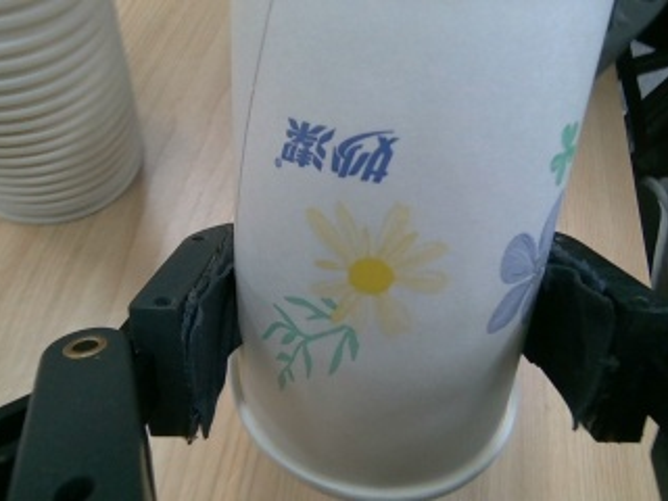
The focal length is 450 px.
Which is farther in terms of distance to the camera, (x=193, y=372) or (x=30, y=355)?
(x=30, y=355)

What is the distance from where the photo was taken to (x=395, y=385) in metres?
0.076

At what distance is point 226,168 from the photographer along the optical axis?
0.684ft

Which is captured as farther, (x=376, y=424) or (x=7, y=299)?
(x=7, y=299)

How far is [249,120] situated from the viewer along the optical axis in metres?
0.068

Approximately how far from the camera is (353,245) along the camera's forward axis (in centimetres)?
6.7

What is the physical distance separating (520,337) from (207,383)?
5.7 cm

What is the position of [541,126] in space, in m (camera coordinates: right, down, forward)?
(0.028, -0.017, 0.062)

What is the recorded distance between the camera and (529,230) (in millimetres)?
69

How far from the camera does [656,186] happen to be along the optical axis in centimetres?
30.6

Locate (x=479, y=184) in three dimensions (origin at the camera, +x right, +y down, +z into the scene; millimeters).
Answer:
(20, -9, 63)

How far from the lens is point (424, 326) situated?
0.234 feet

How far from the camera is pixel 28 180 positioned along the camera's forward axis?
0.155m

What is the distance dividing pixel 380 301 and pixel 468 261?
0.047ft

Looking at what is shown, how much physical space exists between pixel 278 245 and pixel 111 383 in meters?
0.031

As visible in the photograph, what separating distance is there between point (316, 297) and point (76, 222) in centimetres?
14.9

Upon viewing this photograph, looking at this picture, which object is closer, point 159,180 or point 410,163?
point 410,163
